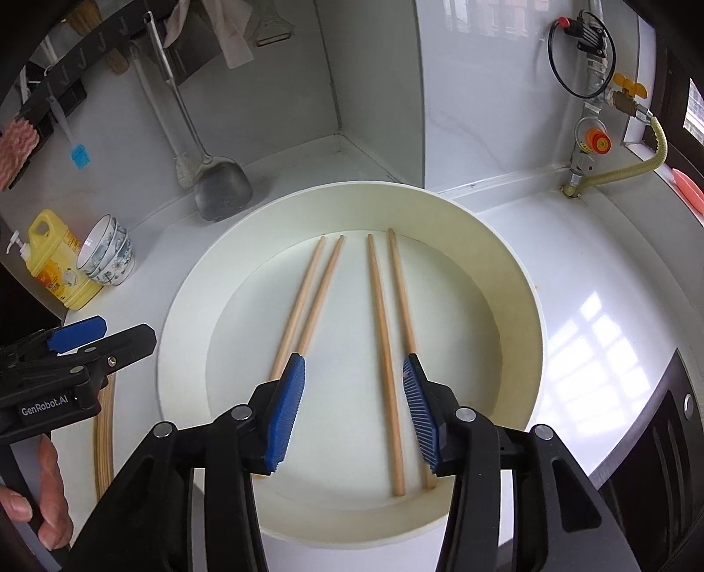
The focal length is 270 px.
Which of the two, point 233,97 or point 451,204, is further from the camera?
point 233,97

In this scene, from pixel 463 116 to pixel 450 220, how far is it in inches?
4.66

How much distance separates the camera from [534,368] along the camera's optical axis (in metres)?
0.137

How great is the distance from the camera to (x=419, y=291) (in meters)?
0.236

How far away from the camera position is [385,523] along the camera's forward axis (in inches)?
4.53

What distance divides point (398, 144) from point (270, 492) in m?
0.363

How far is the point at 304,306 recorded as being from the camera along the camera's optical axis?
245 millimetres

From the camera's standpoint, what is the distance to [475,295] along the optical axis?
225 millimetres

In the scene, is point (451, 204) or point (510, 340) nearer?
point (510, 340)

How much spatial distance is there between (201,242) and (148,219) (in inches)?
6.72

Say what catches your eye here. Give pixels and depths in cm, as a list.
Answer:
- tray (505,281): 18.8 cm

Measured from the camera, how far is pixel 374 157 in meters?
0.349

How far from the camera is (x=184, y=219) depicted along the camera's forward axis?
1.396ft

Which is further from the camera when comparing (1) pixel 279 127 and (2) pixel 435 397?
(1) pixel 279 127

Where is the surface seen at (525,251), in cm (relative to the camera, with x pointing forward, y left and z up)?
(27.4, -20.7, 5.8)

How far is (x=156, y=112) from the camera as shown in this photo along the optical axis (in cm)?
26.1

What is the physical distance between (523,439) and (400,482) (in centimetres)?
12.1

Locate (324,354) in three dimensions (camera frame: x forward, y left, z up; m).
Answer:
(0.217, 0.023, -0.045)
